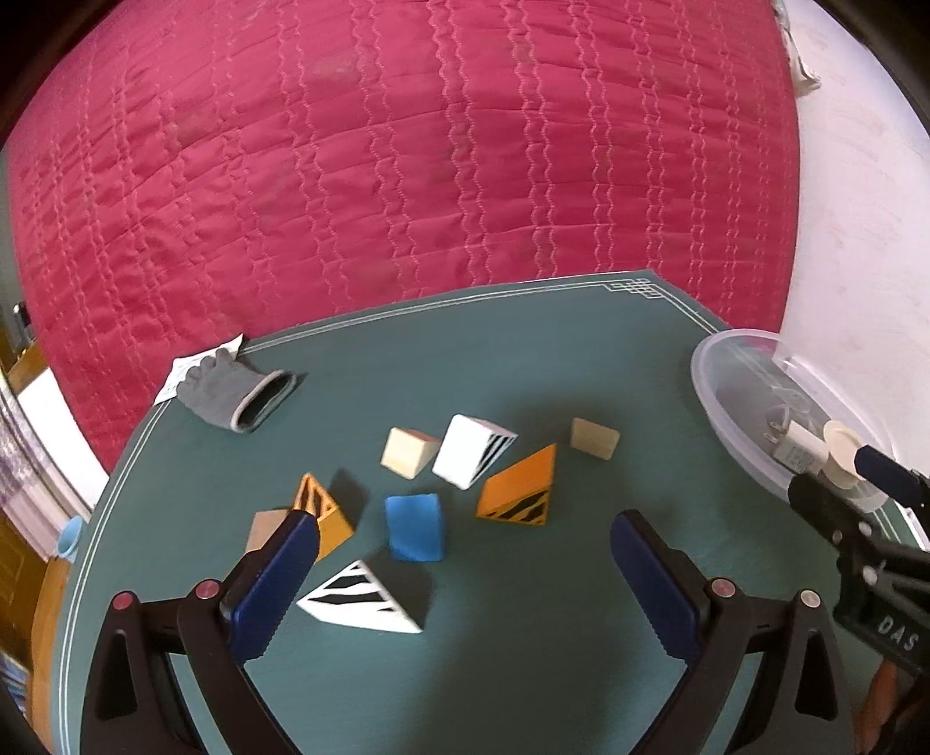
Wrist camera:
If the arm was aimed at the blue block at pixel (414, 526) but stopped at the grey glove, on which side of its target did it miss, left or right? left
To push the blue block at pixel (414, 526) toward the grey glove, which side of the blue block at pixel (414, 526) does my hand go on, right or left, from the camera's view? right
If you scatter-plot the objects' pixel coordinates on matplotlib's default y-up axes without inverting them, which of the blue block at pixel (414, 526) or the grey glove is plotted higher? the blue block
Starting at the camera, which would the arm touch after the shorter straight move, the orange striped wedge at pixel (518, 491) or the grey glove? the orange striped wedge
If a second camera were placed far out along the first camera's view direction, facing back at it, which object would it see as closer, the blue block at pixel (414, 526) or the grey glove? the grey glove
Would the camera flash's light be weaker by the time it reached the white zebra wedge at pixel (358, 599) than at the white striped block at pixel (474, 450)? no
